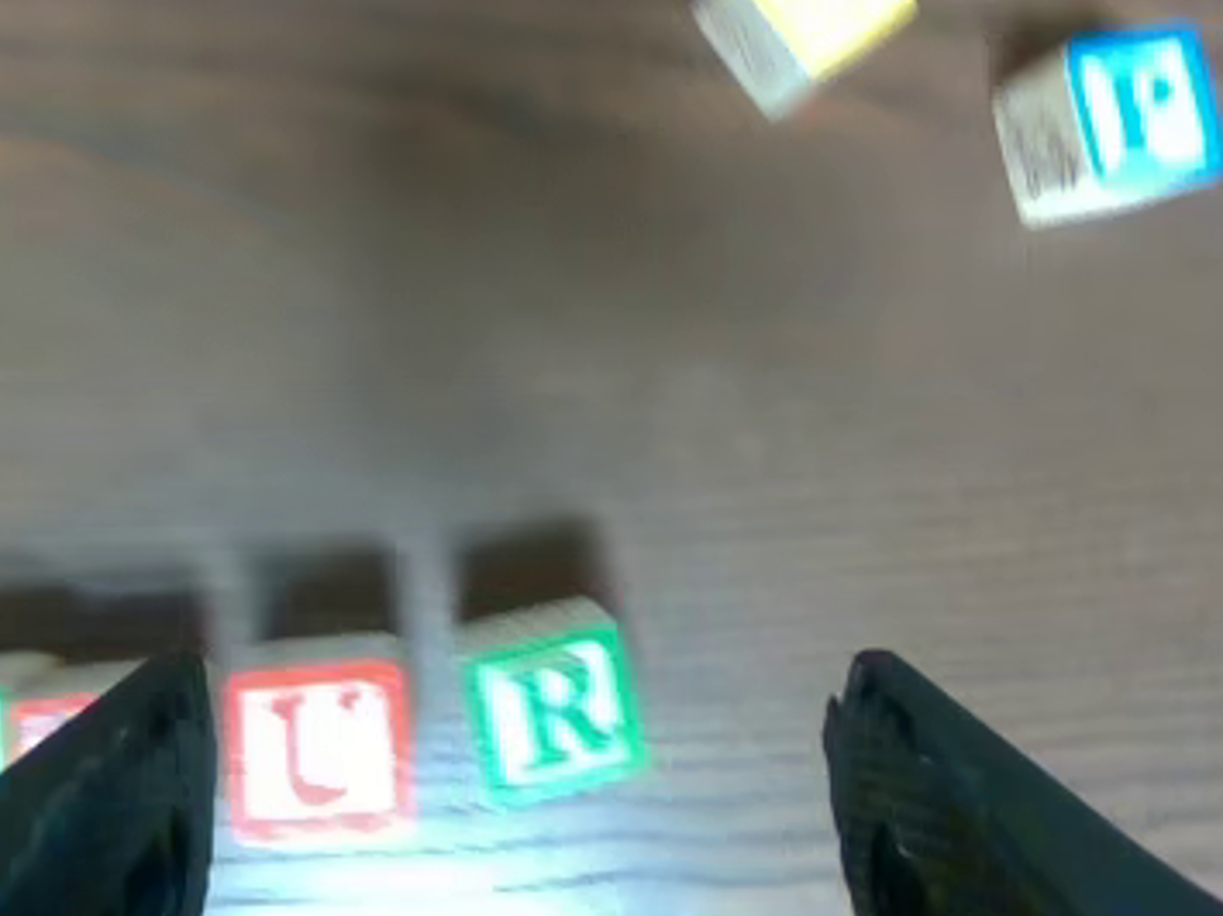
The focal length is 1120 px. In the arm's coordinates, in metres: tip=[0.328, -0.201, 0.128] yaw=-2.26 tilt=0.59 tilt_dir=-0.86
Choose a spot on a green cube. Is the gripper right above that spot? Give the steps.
Green cube: pixel (542, 659)
Where the gripper would land: (430, 568)
Error right in the picture ≈ 0.019 m
Error up in the picture ≈ -0.014 m
Picture right, in the arm's axes = (cos(yaw), sin(yaw)) = (cos(-2.26), sin(-2.26)) = (-0.636, -0.772)
Picture up, in the arm's axes = (-sin(yaw), cos(yaw)) = (0.772, -0.636)
Move = error right * picture right + error up * picture up = 0.019 * (-0.636, -0.772) + (-0.014) * (0.772, -0.636) = (-0.023, -0.006) m
Target = tip + move = (0.328, -0.201) + (-0.023, -0.006) = (0.305, -0.207) m
Distance to move = sqrt((-0.023)^2 + (-0.006)^2) = 0.024 m
Lined up (within 0.02 m)? 0.024 >= 0.02, so no
